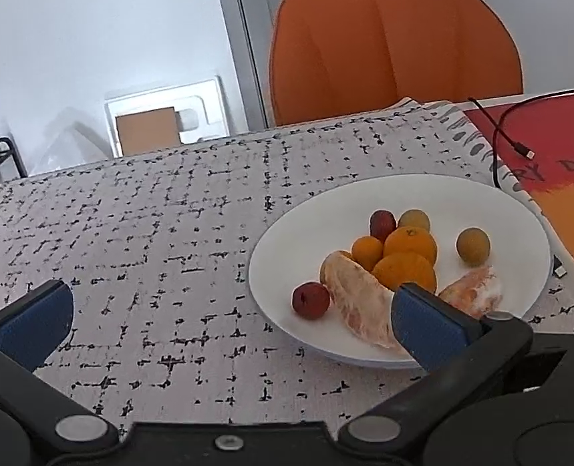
* **measured depth of pixel x=478, y=25 (inches):** 32
* **measured depth of pixel x=252, y=418 (inches):** 11
* **pixel x=83, y=37 depth value (inches):** 66
* **pixel x=229, y=19 camera depth (inches):** 66
* **pixel x=31, y=387 vs pixel x=383, y=15 nearer:** pixel x=31, y=387
* **pixel x=128, y=55 z distance from camera (inches):** 68
* **pixel x=83, y=37 / pixel x=478, y=25 distance (inches):** 58
